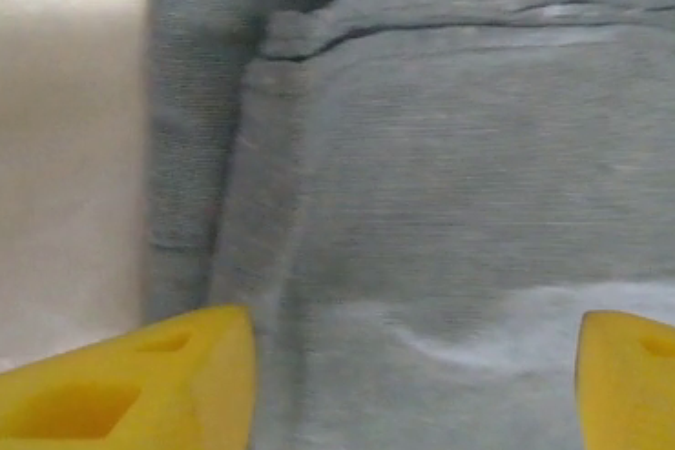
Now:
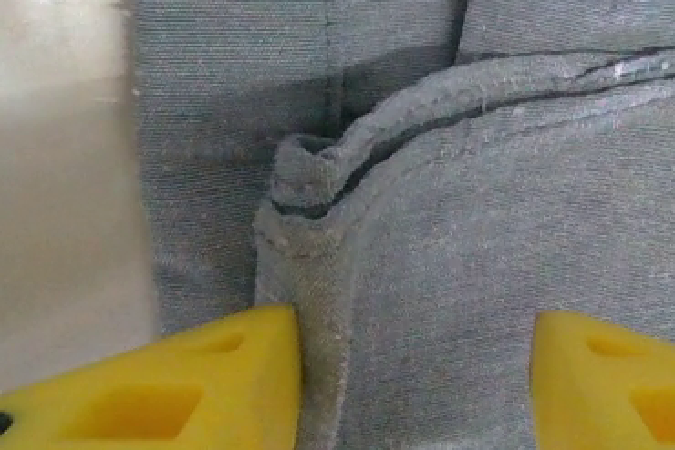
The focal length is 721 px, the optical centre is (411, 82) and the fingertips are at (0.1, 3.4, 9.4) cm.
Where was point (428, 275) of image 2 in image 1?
[379, 158]
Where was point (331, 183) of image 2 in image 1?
[313, 38]
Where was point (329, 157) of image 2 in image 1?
[314, 17]
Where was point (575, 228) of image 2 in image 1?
[505, 142]
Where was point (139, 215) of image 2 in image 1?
[147, 70]
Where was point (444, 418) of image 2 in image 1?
[381, 283]
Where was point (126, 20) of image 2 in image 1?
out of view
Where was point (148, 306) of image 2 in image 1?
[143, 153]
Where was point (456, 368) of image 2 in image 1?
[395, 244]
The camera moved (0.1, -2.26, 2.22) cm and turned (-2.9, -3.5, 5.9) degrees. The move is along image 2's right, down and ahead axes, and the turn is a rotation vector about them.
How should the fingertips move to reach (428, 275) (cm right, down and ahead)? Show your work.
Match in image 1: (379, 158)
Lens distortion: small
Corrected for the turn = (379, 158) rotated by (2.9, 3.5, -5.9) degrees = (429, 122)
Disparity in y = 122 - 275 = -153 px
Pixels from centre = 122 - 82 = 40 px
Depth = (focal length * move down - pixels from centre * move ahead) / disparity = (721 * (-2.26) - 40 * 2.22) / (-153) = (-1629.46 - 88.8) / (-153) = -1718.26 / (-153) = 11.2 cm
Right of the camera = (x - centre x) * depth / focal length = (428 - 411) * 11.2 / 721 = 0.3 cm
Down from the camera = (y - centre y) * depth / focal length = (275 - 82) * 11.2 / 721 = 3.0 cm
Offset = (right, down, depth) - fingertips = (0.3, 3.0, 11.2) - (0.1, 3.4, 9.4) = (0.2, -0.4, 1.8) cm
Is that point where the fingertips would close? no
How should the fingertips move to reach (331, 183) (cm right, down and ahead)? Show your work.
Match in image 1: (313, 38)
Lens distortion: small
Corrected for the turn = (313, 38) rotated by (2.9, 3.5, -5.9) degrees = (351, 10)
Disparity in y = 10 - 183 = -173 px
Pixels from centre = 10 - 82 = -72 px
Depth = (focal length * move down - pixels from centre * move ahead) / disparity = (721 * (-2.26) - (-72) * 2.22) / (-173) = (-1629.46 - (-159.84)) / (-173) = -1469.62 / (-173) = 8.5 cm
Right of the camera = (x - centre x) * depth / focal length = (331 - 411) * 8.5 / 721 = -0.9 cm
Down from the camera = (y - centre y) * depth / focal length = (183 - 82) * 8.5 / 721 = 1.2 cm
Offset = (right, down, depth) - fingertips = (-0.9, 1.2, 8.5) - (0.1, 3.4, 9.4) = (-1.0, -2.2, -0.9) cm
Is that point where the fingertips would close? no
